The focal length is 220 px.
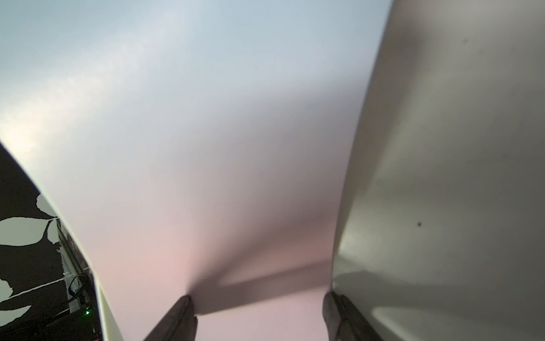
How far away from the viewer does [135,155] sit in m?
0.060

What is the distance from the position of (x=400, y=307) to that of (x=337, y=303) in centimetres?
2.1

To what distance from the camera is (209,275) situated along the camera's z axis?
94 mm

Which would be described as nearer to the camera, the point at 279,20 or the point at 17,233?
the point at 279,20

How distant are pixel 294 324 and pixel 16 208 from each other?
70.6cm

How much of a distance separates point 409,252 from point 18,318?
897mm

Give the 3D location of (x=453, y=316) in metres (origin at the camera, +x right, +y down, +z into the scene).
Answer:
(0.056, 0.042, 0.071)

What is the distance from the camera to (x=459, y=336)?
0.231 ft

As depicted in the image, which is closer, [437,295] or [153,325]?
[437,295]

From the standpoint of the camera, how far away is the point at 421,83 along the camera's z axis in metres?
0.058

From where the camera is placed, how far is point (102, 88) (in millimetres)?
56

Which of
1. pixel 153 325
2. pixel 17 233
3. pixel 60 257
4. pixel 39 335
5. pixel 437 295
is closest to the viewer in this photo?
pixel 437 295

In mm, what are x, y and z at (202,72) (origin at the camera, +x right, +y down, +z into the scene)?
(-17, -22, 54)

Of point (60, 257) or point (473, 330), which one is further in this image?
point (60, 257)

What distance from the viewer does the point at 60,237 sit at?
501mm

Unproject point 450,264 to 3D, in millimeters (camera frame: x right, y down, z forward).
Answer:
(53, 27, 69)

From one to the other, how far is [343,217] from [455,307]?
40 mm

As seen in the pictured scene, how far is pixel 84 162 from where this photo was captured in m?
0.060

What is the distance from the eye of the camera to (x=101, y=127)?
0.058 m

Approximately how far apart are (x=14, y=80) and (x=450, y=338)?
145 millimetres

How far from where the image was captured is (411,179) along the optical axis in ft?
0.223

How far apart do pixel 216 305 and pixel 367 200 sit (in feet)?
0.259

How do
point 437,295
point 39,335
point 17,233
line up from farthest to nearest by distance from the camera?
point 17,233
point 39,335
point 437,295
